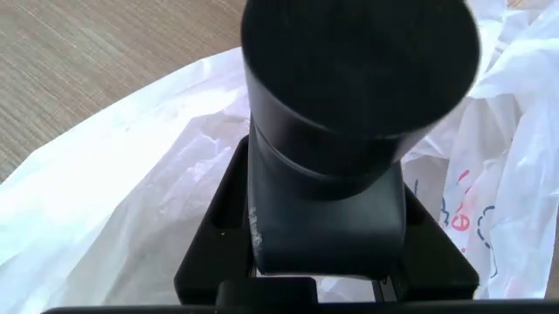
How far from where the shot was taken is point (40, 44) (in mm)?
196

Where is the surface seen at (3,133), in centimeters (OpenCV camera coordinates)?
(-17.7, -1.5, 17.9)

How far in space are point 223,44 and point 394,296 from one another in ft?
0.638

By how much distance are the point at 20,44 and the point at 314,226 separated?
24.5 centimetres

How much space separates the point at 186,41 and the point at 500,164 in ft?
0.712

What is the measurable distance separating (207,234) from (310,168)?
0.134 ft

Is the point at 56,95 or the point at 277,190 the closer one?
the point at 277,190

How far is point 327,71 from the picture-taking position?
1.78 inches

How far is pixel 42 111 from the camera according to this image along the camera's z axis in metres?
0.185

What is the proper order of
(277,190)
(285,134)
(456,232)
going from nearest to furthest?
(285,134), (277,190), (456,232)

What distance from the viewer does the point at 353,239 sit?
70mm

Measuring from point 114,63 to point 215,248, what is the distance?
0.592 feet

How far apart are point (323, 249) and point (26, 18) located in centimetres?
26.1

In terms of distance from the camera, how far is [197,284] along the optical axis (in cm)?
6.9

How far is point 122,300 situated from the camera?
0.180 metres

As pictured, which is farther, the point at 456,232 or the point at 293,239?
the point at 456,232

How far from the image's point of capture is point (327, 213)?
0.071 metres

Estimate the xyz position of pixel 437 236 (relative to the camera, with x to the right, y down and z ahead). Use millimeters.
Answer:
(46, 23, 80)

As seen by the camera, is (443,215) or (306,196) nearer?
(306,196)

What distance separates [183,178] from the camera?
190 millimetres

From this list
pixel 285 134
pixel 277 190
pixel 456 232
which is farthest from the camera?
pixel 456 232

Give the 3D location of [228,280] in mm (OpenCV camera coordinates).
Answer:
(-12, 30, 67)

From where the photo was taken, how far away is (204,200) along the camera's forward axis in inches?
7.63
